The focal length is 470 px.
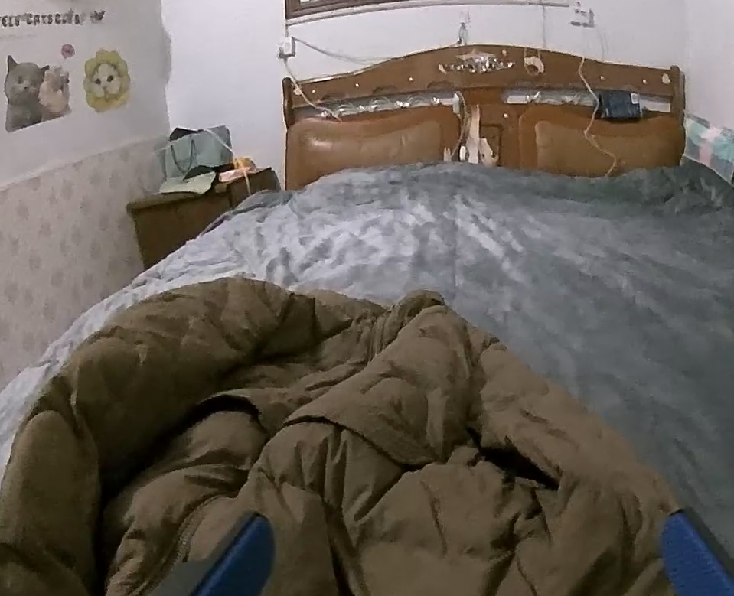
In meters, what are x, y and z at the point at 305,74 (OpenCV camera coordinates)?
(-0.334, -1.054, 2.068)

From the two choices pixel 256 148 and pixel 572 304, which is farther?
pixel 256 148

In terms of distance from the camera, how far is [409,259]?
1017 mm

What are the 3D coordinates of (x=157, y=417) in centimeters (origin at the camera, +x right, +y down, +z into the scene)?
(-16.6, 8.4, 33.6)

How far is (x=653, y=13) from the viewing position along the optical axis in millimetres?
1568

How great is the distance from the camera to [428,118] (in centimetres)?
191.9

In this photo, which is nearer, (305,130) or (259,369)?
(259,369)

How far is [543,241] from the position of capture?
1041 millimetres

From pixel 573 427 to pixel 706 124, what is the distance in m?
1.707

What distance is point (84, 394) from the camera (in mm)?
288

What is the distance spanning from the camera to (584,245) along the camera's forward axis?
999 mm

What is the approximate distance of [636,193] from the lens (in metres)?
1.416

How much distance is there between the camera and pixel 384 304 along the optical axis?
821 millimetres

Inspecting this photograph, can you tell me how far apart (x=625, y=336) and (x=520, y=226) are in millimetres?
603

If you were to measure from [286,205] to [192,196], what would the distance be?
537mm

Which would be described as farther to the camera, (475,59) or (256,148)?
(256,148)

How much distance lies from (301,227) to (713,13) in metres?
1.753

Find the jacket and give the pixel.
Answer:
[349, 499]
